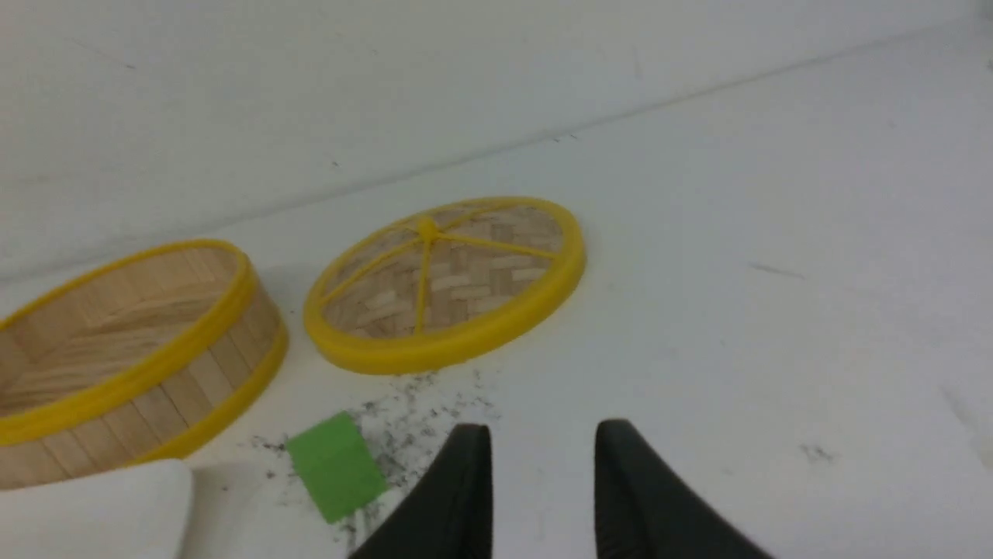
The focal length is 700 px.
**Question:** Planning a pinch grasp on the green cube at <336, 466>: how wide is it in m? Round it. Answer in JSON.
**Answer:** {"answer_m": 0.03}

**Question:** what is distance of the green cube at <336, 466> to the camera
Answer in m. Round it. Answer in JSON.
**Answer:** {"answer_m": 0.35}

